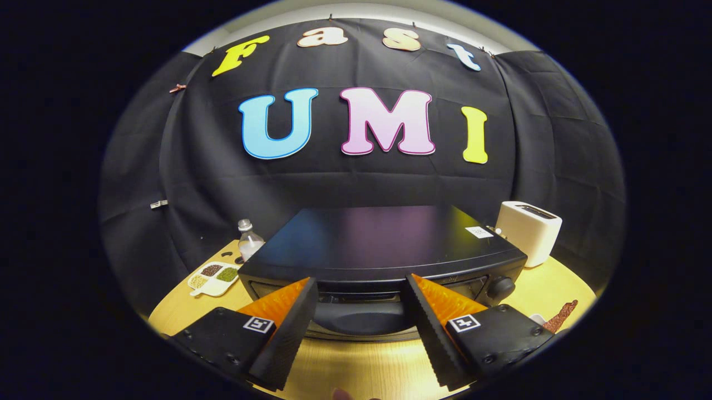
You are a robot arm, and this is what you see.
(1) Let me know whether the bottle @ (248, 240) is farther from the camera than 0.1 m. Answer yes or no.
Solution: Yes
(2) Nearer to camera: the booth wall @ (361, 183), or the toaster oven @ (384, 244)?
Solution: the toaster oven
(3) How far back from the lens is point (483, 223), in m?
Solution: 0.768 m, roughly.
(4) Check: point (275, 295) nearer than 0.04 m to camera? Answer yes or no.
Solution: No
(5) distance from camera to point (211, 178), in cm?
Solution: 53.9 cm from the camera.
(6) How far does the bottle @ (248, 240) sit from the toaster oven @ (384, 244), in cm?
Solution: Roughly 27.5 cm in a straight line.
